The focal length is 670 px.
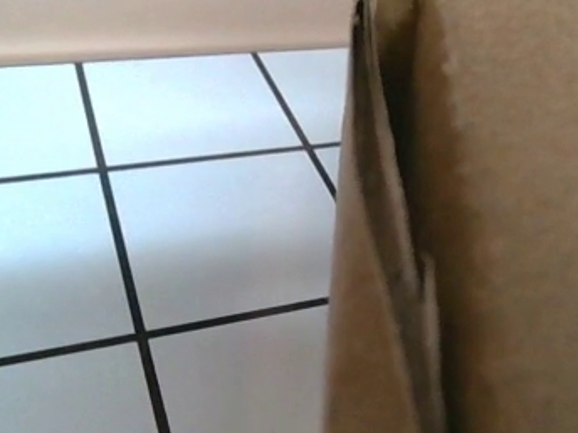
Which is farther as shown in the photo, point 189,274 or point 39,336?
point 189,274

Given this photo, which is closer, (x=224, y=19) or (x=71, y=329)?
(x=71, y=329)

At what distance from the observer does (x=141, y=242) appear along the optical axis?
0.277 m

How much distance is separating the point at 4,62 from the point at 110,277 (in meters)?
0.179

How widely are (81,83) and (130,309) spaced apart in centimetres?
16.3

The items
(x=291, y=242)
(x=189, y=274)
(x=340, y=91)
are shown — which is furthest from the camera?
(x=340, y=91)

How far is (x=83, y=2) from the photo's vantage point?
396 mm

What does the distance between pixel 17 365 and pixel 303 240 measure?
0.122m

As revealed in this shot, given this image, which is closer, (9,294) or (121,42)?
(9,294)

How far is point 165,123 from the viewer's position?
343mm

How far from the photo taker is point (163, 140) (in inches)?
13.10

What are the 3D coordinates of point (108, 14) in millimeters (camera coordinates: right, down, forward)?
(-104, -116, 403)

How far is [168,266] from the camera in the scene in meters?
0.268

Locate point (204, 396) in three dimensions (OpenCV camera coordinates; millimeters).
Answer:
(-29, 61, 222)

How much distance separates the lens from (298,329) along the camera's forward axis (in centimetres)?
24.8

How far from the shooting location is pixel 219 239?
0.283 meters

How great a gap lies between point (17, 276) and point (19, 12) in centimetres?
19.5

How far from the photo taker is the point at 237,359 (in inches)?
9.27

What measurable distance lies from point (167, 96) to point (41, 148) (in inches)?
2.94

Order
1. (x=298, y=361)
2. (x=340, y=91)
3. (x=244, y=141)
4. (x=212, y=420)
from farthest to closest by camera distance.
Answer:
(x=340, y=91)
(x=244, y=141)
(x=298, y=361)
(x=212, y=420)

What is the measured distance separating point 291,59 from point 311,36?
0.045 m

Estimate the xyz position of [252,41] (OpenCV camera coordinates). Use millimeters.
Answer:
(-22, -109, 431)

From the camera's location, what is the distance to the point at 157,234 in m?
0.281
